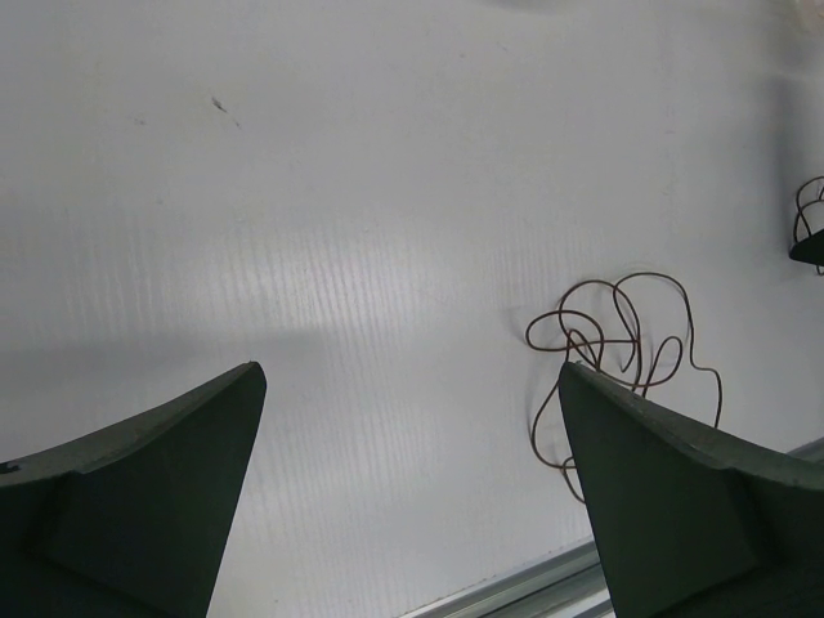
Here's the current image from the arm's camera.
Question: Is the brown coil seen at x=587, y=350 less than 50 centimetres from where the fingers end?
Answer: Yes

